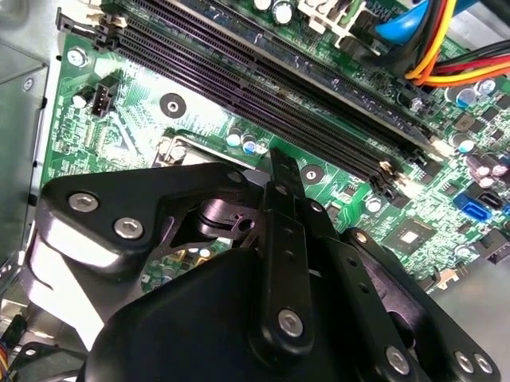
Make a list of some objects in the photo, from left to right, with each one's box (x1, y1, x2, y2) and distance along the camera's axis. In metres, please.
1. green motherboard: [42, 0, 510, 291]; 0.179 m
2. multicolored wire bundle: [370, 0, 510, 88]; 0.087 m
3. blue cable: [375, 0, 478, 44]; 0.097 m

